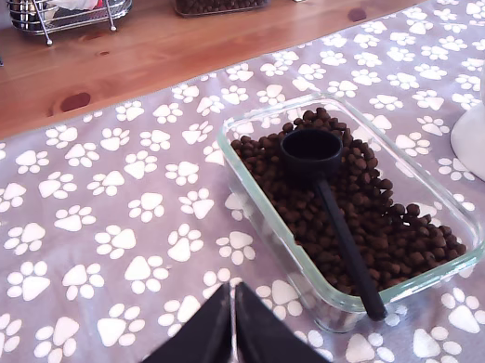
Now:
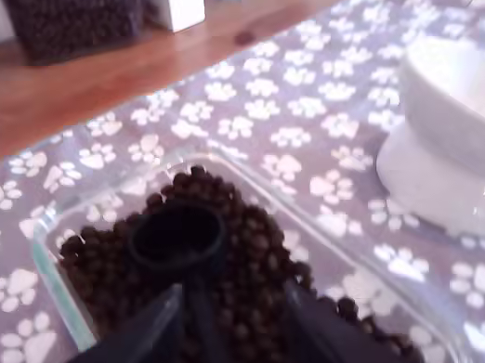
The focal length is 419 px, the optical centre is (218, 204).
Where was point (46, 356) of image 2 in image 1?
[207, 212]
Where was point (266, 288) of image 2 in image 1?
[359, 193]
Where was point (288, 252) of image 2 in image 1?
[378, 173]
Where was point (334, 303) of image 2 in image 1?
[404, 207]
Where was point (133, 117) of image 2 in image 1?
[262, 69]
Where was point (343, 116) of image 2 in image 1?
[432, 92]
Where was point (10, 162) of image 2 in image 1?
[172, 90]
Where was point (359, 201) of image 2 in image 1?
[432, 157]
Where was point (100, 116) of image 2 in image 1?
[236, 65]
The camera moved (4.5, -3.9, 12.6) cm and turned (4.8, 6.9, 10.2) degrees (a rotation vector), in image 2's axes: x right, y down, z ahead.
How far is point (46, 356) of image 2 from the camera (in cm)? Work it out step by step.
In image 1: (207, 212)
Lens distortion: small
Without the rotation = (207, 212) rotated by (-4.8, -6.9, -10.2) degrees = (161, 254)
Parallax in x = 161 - 46 = 115 px
Pixels from centre = 161 - 218 = -57 px
Depth = (focal length × move right - pixels from centre × move ahead) / parallax = (419 × 4.5 - (-57) × 12.6) / 115 = (1885.5 - (-718.2)) / 115 = 2603.7 / 115 = 22.6 cm
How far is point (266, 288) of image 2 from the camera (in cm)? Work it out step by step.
In image 1: (359, 193)
Lens distortion: small
Without the rotation = (359, 193) rotated by (-4.8, -6.9, -10.2) degrees = (304, 208)
Parallax in y = 208 - 288 = -80 px
Pixels from centre = 208 - 204 = 4 px
Depth = (focal length × move down - pixels from centre × move ahead) / parallax = (419 × (-3.9) - 4 × 12.6) / (-80) = (-1634.1 - 50.4) / (-80) = -1684.5 / (-80) = 21.1 cm
